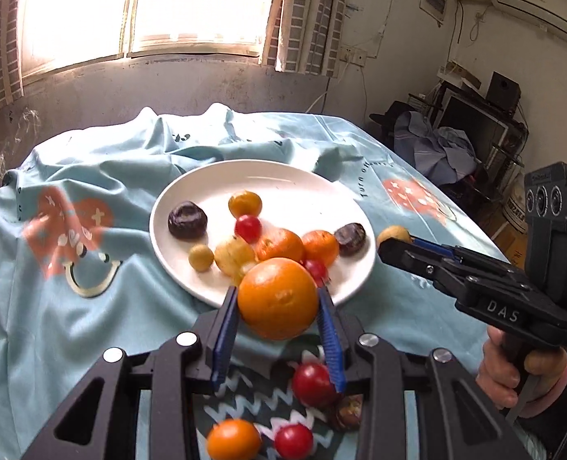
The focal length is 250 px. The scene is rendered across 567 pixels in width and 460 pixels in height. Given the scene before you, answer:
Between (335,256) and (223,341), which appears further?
(335,256)

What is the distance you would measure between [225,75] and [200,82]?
0.109m

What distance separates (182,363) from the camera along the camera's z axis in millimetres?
65

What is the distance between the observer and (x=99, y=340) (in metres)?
0.159

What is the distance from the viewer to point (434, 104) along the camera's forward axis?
1.244 meters

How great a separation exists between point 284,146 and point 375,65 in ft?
3.634

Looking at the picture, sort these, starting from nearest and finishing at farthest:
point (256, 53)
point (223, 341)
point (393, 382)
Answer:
point (393, 382)
point (223, 341)
point (256, 53)

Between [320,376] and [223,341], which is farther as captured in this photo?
[320,376]

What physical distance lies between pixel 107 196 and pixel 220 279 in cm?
17.5

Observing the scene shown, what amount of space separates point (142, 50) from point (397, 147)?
1.152 metres

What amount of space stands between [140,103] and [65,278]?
890mm

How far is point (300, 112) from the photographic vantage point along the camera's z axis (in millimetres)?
1134

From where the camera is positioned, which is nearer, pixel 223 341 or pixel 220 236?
pixel 223 341

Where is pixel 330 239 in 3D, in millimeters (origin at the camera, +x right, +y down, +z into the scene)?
(48, 10, 257)

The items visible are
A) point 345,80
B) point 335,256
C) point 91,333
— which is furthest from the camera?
point 345,80

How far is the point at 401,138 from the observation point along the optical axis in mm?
1033

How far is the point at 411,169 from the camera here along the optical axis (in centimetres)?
55.5

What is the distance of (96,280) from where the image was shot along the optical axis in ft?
0.660

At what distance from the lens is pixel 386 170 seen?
1.561ft

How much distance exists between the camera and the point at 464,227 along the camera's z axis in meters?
0.401

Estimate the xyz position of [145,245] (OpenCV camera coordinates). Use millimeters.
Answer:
(-142, 17, 231)

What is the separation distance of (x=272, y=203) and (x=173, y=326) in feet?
0.687

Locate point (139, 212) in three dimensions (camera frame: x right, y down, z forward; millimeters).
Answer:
(-171, -20, 263)
